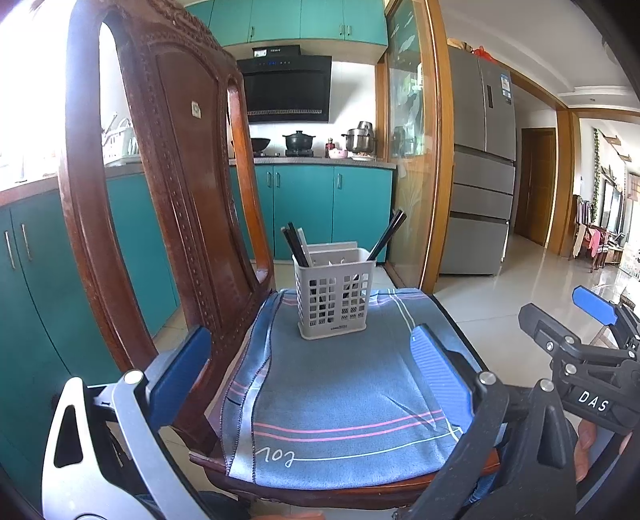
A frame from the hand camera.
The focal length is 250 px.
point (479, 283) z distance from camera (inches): 62.2
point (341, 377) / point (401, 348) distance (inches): 5.2
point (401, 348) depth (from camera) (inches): 16.1
